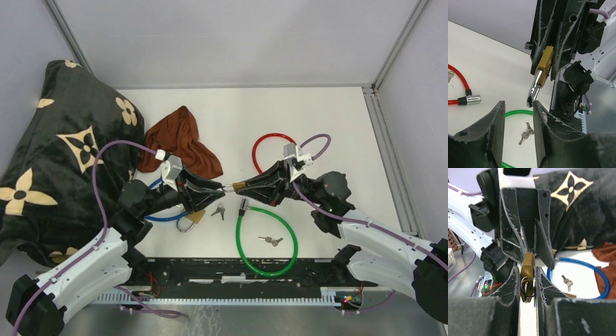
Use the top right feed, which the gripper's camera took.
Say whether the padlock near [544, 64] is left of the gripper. no
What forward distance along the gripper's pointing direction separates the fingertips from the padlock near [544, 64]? Approx. 3 cm.
